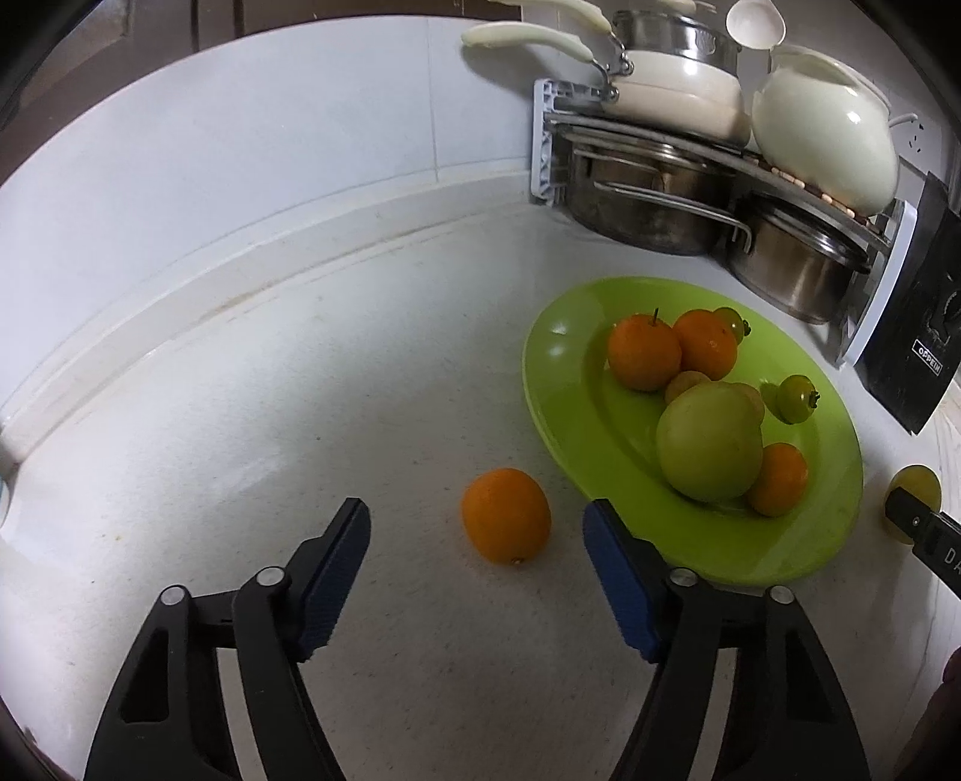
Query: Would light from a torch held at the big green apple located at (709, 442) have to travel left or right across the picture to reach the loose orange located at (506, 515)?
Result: left
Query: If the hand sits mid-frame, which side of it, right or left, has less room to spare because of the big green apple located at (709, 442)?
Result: right
